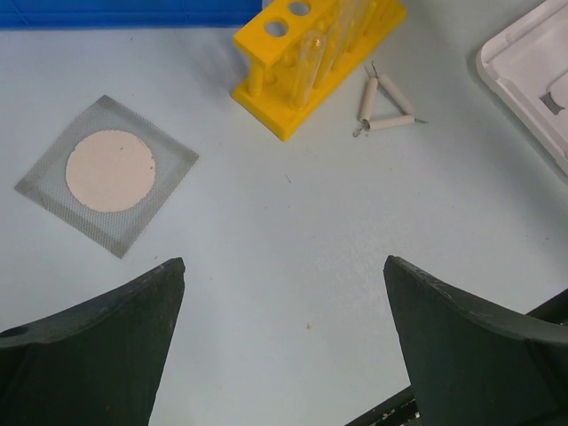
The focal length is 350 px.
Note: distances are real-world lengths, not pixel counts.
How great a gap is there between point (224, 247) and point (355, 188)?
0.150 meters

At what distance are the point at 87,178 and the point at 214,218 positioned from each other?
13.0 cm

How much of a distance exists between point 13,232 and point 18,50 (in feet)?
0.649

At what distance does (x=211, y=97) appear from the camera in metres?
0.377

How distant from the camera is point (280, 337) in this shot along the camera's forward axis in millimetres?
328

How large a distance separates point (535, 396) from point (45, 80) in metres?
0.455

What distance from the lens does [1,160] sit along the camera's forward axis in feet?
1.098

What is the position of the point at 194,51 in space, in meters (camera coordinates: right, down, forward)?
(-0.104, -0.184, 0.387)

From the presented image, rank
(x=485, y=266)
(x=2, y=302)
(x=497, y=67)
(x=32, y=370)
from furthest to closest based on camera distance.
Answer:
(x=497, y=67)
(x=485, y=266)
(x=2, y=302)
(x=32, y=370)

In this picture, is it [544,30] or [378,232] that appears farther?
[544,30]

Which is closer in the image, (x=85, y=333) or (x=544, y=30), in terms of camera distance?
(x=85, y=333)

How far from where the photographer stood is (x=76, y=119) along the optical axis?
353mm

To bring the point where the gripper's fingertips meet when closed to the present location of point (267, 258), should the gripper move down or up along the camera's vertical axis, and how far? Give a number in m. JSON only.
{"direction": "down", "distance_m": 0.025}

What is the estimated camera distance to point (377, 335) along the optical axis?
339mm

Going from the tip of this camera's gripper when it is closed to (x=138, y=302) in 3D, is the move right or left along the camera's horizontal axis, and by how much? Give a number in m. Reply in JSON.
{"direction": "left", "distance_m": 0.043}

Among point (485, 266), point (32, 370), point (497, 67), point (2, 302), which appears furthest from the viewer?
point (497, 67)

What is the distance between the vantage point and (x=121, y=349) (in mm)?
92

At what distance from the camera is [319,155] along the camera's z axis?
1.233ft

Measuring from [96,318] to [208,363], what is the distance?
10.00 inches

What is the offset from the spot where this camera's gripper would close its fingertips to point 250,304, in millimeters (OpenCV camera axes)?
(-33, 68, 182)

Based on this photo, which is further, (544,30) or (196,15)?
(544,30)

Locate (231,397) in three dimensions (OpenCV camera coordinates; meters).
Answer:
(-0.051, 0.164, 0.311)

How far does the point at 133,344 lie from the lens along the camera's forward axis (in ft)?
0.328

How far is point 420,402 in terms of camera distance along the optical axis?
0.114 m

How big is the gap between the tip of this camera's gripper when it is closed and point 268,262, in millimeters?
196

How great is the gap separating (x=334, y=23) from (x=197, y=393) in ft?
1.171

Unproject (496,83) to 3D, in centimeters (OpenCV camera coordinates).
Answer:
(25.2, -15.9, 41.3)
